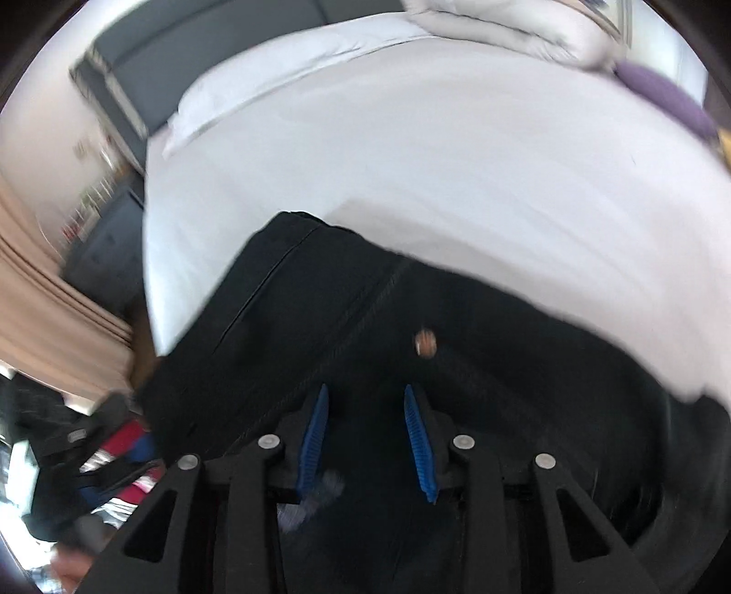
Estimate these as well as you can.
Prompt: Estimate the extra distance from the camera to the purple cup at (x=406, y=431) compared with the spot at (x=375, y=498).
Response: Not in the image.

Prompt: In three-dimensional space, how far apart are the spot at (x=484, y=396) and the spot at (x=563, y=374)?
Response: Roughly 45 mm.

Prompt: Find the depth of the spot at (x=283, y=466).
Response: Roughly 71 mm.

